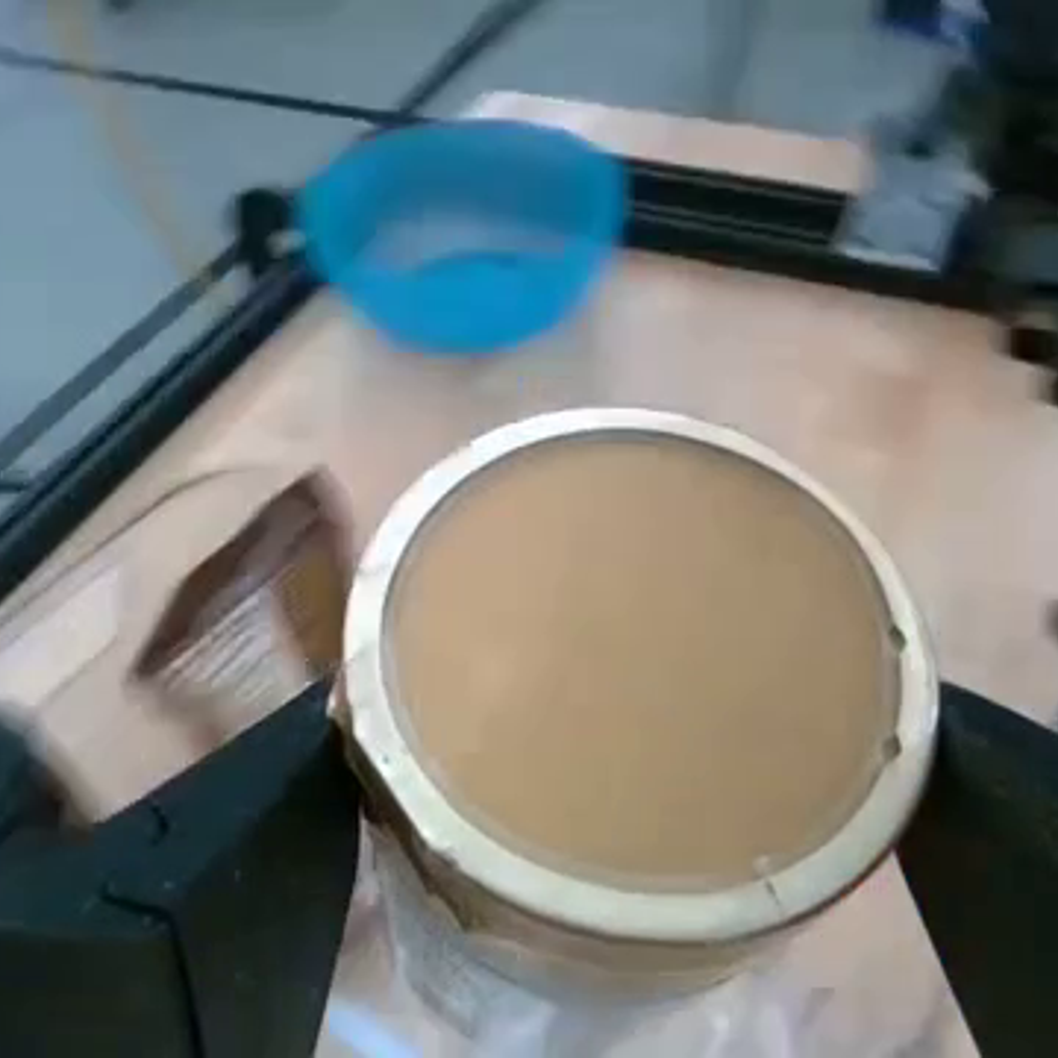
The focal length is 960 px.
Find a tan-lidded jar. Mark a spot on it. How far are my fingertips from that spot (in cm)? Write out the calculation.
Where the fingertips would meet: at (613, 706), depth ≈ 11.0 cm
Tan-lidded jar: at (639, 674), depth ≈ 9.1 cm
Forward = object depth − fingertip depth = 9.1 − 11.0 = -1.9 cm
Right of the fingertips ≈ 0.1 cm
Down from the fingertips ≈ -0.6 cm
Distance = √(forward² + right² + down²) = √((-1.9)² + 0.1² + (-0.6)²) = 2.0 cm
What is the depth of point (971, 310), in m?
0.516
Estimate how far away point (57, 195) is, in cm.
249.5
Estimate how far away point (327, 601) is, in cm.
28.1
